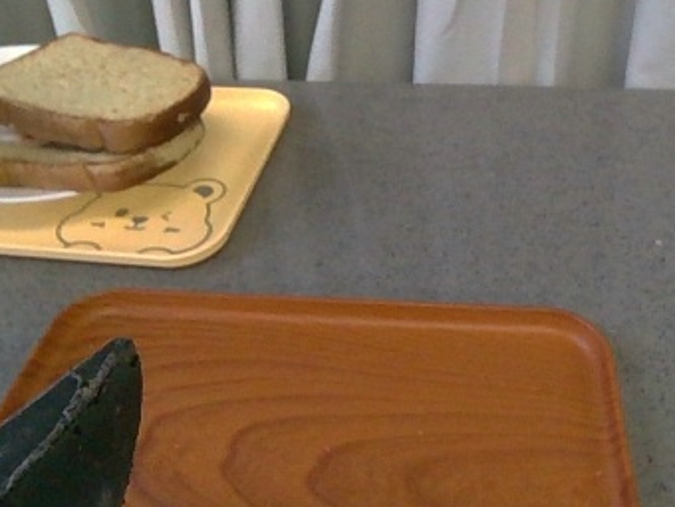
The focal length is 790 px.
| pixel <225, 14> z-depth (meters) | 0.680 |
| est. distance pixel <30, 338> to pixel <402, 348> (meters) | 0.214 |
| pixel <402, 348> depth (from camera) (meters) | 0.440 |
| pixel <525, 390> distance from lens (meters) | 0.410 |
| viewer distance to pixel <382, 160> (meters) | 0.602 |
| est. distance pixel <670, 10> to pixel <382, 160> (meters) | 0.260 |
| pixel <225, 14> distance from pixel <624, 273> (meters) | 0.405 |
| pixel <30, 338> distance from viewpoint (meters) | 0.474 |
